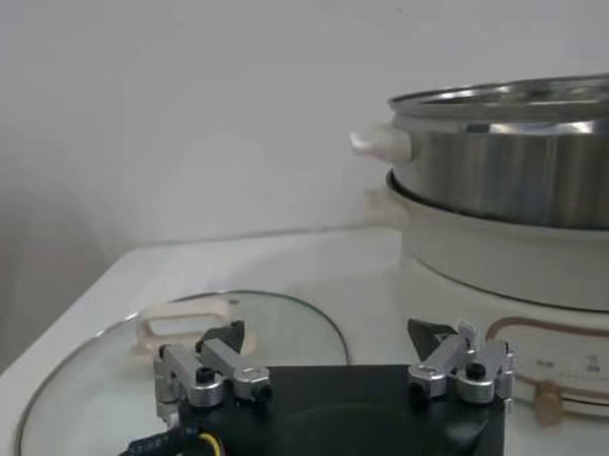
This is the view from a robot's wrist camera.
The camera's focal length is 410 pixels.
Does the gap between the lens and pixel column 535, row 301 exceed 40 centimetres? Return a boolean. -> False
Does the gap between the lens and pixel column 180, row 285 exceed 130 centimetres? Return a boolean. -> False
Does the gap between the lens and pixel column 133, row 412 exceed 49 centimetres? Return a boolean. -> False
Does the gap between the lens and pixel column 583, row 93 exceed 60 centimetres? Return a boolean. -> False
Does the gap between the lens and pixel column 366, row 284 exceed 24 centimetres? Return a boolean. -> True
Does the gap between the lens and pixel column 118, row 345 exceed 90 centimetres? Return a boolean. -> False
